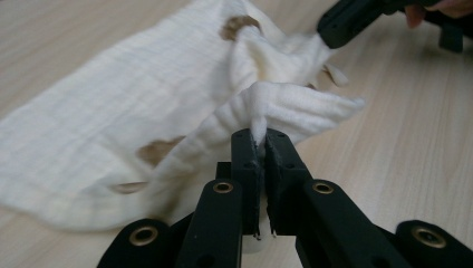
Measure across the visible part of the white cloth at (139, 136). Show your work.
Physical size ~ 24.0 cm
Edge pixels: (17, 208), (309, 36)
Apparent size = sqrt((309 - 17)**2 + (208 - 36)**2) = 339 px
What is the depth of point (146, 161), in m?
0.16
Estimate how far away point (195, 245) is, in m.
0.05
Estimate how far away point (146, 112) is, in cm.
18.4
